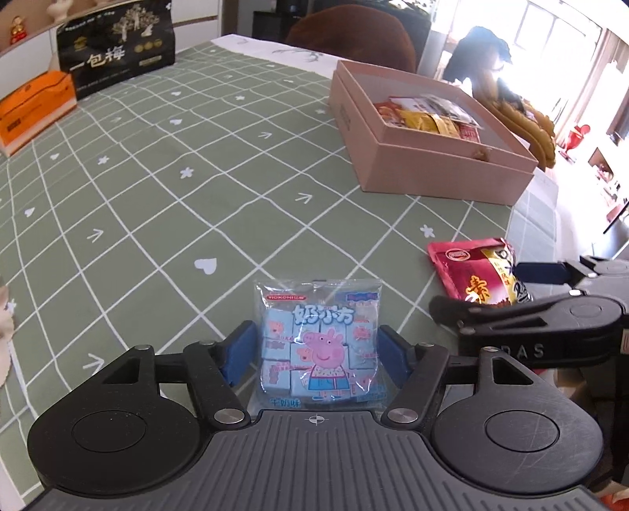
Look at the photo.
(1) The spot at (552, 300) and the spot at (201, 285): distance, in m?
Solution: 0.204 metres
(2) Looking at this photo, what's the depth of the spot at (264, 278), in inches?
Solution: Looks like 7.3 inches.
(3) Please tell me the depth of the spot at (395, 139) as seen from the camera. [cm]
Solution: Maybe 20.9 centimetres.
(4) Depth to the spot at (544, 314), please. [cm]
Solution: 10.7 centimetres.
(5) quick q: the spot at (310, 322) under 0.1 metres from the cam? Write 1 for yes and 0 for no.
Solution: 0
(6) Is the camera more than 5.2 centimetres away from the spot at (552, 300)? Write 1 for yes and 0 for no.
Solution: 1
